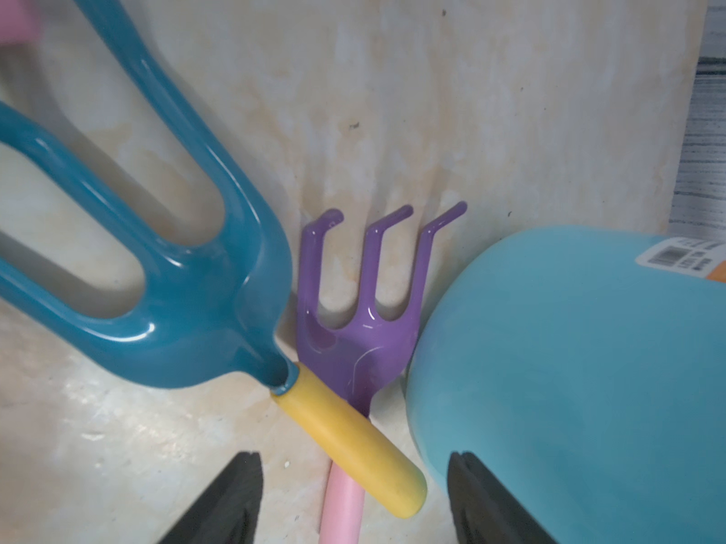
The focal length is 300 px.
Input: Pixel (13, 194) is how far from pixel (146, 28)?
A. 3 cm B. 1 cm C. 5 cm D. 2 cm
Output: C. 5 cm
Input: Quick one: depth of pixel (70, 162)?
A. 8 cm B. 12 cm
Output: A. 8 cm
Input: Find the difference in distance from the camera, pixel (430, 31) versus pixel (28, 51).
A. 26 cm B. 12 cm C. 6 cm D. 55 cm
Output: C. 6 cm
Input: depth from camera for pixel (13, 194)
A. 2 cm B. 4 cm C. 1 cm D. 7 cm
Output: D. 7 cm
